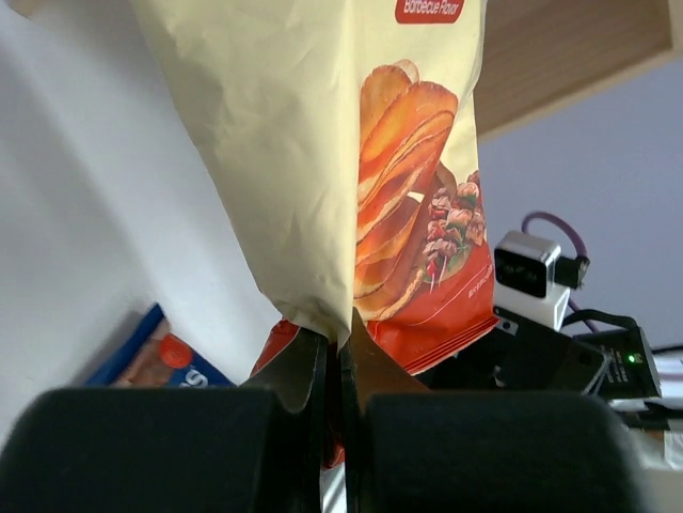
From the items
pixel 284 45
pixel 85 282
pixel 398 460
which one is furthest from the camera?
pixel 85 282

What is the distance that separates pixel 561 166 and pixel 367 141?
0.650m

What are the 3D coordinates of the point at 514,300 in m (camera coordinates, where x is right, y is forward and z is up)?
(0.133, 0.322, -0.031)

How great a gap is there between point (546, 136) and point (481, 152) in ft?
0.343

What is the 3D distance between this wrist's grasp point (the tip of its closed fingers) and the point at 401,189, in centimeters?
5.3

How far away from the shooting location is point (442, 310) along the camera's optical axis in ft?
0.627

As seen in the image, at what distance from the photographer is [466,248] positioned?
0.637ft

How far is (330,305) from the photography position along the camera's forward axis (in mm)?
109

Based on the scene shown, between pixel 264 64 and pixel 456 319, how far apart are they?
147mm

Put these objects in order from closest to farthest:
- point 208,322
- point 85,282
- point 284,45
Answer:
point 284,45
point 85,282
point 208,322

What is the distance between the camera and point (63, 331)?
0.305m

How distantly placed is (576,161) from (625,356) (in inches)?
17.61

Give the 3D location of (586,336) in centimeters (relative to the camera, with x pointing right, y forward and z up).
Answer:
(20.4, 34.6, -6.3)

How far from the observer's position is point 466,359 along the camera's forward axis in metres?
0.327

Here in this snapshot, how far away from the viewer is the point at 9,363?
27.5cm

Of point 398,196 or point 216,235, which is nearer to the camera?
point 398,196

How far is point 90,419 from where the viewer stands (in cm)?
3.2

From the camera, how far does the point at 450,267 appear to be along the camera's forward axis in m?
0.190

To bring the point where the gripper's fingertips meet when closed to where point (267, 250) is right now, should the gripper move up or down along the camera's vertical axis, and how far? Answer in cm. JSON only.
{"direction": "up", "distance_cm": 2.2}

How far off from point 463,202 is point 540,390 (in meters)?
0.160

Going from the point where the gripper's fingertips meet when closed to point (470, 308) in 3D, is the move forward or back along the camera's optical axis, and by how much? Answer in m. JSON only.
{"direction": "forward", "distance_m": 0.053}

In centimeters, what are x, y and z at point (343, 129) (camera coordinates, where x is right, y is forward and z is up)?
(0.0, 10.0, 3.1)

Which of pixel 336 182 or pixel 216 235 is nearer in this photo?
pixel 336 182

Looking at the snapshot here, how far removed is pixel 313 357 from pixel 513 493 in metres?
0.068

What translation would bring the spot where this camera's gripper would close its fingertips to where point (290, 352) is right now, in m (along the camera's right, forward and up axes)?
(-0.010, -0.051, -0.002)

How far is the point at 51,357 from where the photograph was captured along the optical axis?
0.966 feet

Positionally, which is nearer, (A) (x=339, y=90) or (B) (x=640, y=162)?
(A) (x=339, y=90)
